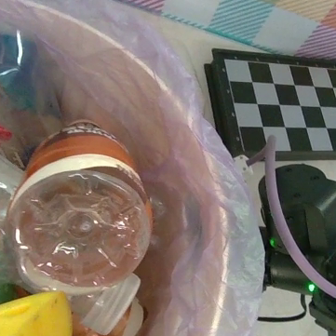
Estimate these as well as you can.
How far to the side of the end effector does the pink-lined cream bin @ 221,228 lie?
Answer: right 0.009 m
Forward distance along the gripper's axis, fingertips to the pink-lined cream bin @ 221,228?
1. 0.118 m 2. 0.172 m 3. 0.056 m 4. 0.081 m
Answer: 4. 0.081 m
